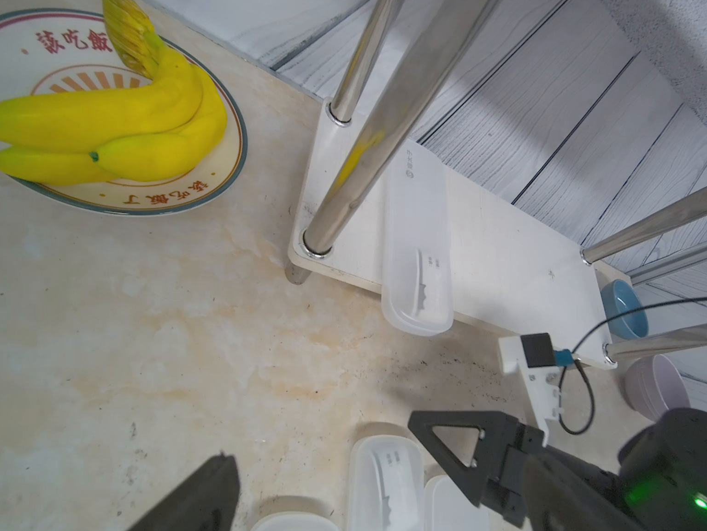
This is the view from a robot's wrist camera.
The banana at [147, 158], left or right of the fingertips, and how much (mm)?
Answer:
169 to the left
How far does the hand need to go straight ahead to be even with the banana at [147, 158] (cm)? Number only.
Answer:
18.8
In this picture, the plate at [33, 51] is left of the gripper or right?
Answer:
left
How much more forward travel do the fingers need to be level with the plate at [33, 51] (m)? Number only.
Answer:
0.251
